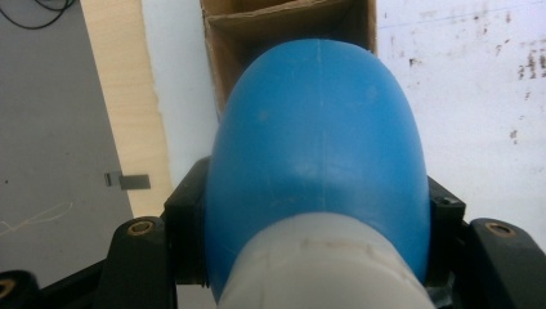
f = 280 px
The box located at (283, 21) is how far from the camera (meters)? 0.19 meters.
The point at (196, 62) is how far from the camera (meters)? 0.34 meters.
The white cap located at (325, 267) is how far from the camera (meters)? 0.05 meters.
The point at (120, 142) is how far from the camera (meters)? 0.39 meters.
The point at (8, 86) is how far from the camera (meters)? 1.09 meters.
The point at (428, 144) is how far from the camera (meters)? 0.33 meters.
